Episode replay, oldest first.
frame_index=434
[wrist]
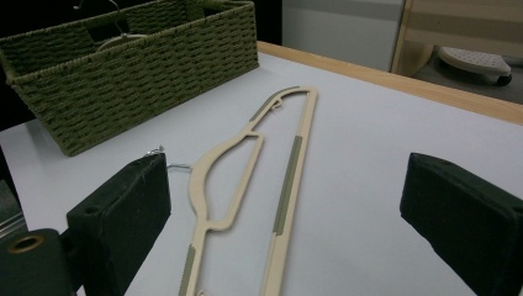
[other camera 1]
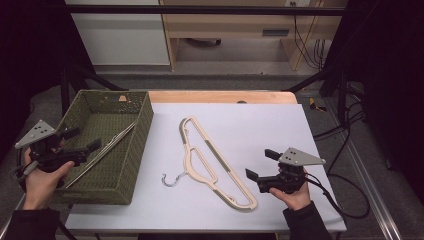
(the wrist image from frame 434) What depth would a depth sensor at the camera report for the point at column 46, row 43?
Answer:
19.4 inches
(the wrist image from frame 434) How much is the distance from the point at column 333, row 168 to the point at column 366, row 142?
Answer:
2.5 inches
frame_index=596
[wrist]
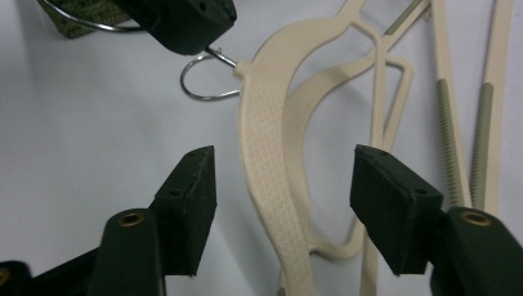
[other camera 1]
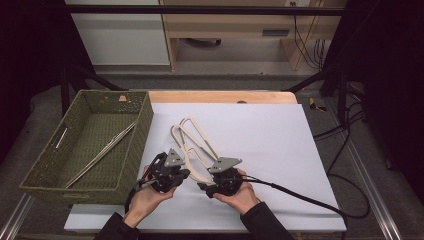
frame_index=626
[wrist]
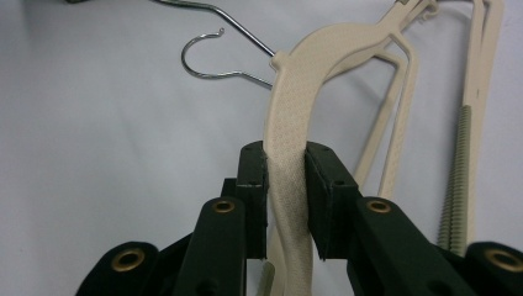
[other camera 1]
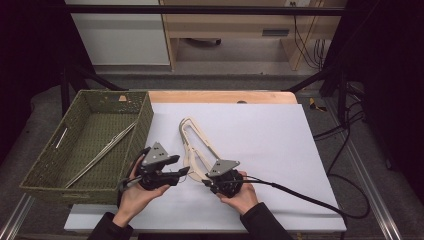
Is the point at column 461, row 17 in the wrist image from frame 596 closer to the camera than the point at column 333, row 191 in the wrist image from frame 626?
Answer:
nope
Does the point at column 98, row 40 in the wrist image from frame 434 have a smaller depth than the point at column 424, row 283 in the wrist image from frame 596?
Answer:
nope
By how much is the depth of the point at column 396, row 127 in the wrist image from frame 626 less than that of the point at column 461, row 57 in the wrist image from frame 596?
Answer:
1.4 inches
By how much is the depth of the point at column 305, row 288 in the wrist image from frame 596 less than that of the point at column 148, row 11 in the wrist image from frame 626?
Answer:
4.0 inches
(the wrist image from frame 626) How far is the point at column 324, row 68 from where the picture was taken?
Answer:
3.9 inches
